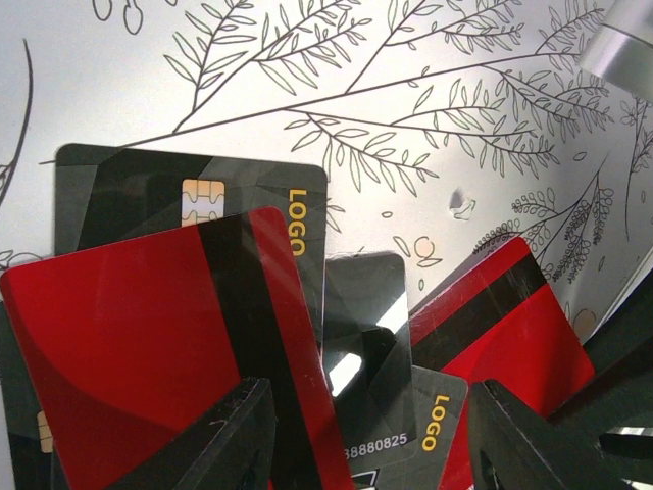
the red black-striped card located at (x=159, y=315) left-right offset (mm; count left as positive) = 43
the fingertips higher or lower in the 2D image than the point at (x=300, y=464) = higher
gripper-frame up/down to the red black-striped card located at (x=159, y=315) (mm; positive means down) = -20
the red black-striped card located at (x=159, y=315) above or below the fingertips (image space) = above
